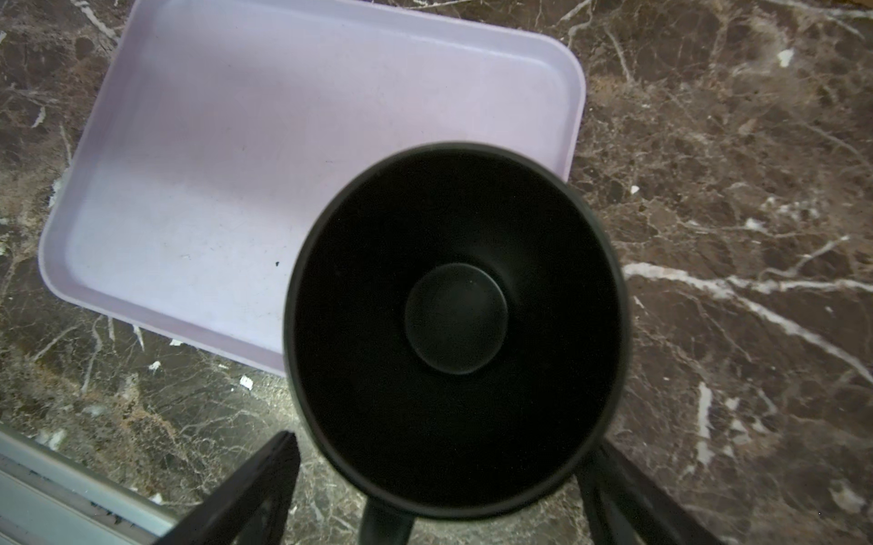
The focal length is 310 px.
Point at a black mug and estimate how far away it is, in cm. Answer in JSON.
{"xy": [459, 316], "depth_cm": 16.9}
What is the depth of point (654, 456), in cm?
16.4
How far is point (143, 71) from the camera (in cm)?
21.7
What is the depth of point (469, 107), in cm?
19.3
